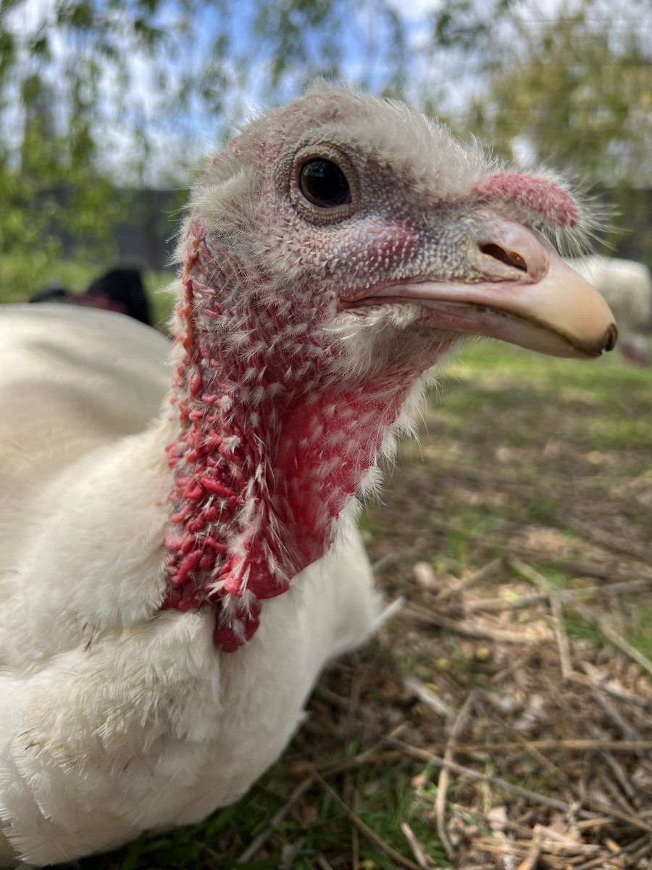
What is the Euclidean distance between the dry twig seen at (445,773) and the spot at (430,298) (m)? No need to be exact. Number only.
0.24
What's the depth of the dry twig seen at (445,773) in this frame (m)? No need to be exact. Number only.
0.41
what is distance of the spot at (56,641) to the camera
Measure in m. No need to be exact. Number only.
0.28
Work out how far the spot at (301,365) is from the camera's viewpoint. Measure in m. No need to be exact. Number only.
0.29
